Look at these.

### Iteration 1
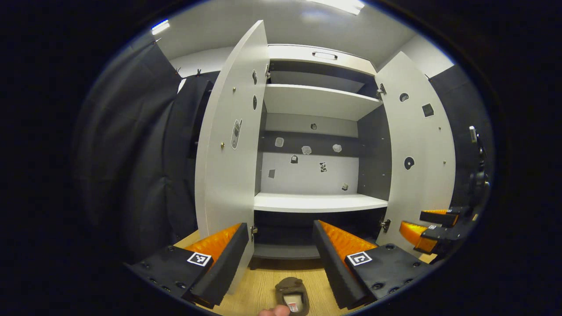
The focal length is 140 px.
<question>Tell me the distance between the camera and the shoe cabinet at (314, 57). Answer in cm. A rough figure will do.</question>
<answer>The shoe cabinet at (314, 57) sits about 45 cm away.</answer>
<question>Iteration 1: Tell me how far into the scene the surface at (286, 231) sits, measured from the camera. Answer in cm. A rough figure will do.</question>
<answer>Approximately 57 cm.</answer>
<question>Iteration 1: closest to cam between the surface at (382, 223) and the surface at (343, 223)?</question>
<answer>The closer one is the surface at (382, 223).</answer>

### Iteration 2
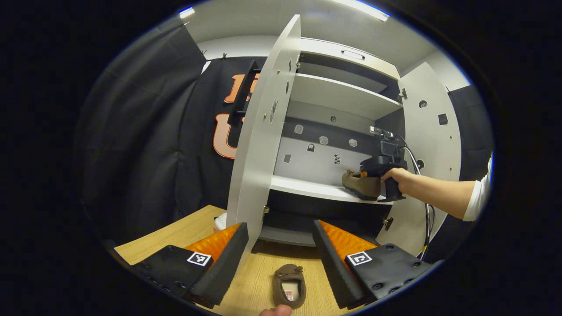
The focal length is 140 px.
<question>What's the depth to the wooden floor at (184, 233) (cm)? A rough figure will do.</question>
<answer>46 cm or so.</answer>
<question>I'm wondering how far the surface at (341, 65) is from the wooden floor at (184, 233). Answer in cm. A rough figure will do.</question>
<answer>I'd say 115 cm.</answer>
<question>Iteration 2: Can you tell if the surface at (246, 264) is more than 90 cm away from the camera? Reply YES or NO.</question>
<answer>NO</answer>
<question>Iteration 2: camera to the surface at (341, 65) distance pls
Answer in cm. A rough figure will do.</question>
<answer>About 47 cm.</answer>
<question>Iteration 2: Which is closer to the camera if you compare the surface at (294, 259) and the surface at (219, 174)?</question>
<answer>The surface at (294, 259) is the nearer one.</answer>
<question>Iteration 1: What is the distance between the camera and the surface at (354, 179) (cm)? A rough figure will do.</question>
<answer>71 cm.</answer>
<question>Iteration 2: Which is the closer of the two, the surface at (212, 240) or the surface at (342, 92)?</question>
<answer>Should be the surface at (212, 240).</answer>
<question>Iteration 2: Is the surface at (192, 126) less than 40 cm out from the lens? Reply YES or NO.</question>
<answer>NO</answer>
